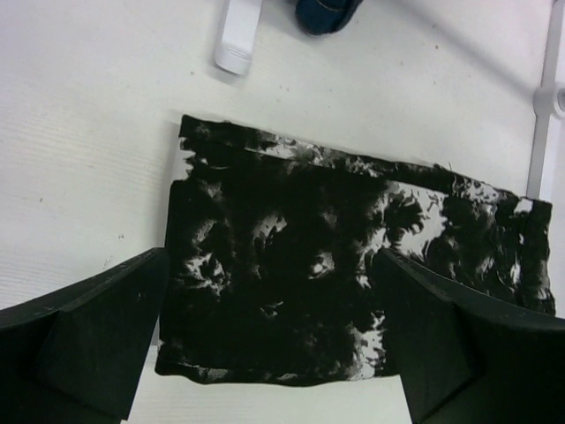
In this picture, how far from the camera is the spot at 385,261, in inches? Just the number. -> 5.5
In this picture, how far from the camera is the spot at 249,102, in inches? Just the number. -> 12.9
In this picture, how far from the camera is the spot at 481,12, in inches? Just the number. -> 19.0
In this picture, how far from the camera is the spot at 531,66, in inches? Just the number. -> 21.2
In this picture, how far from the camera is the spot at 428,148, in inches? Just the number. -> 17.1
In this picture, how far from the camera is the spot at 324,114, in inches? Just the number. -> 14.4
